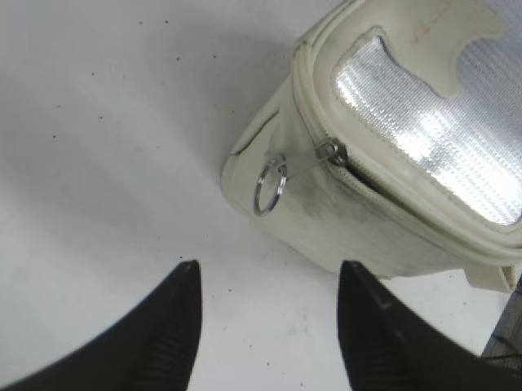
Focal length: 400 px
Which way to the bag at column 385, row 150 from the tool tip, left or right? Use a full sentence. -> Relative to the gripper, the bag at column 385, row 150 is on the right.
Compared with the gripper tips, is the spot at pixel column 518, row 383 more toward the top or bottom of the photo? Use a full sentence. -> The spot at pixel column 518, row 383 is closer to the bottom edge than the gripper tips.
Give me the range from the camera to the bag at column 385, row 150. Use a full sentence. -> From the viewpoint of this photo, the bag at column 385, row 150 is 17.5 cm away.
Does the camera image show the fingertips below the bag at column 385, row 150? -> Yes.
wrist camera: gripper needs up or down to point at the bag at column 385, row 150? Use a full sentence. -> In the camera picture, the jaws need to travel toward the bag at column 385, row 150 by going up.
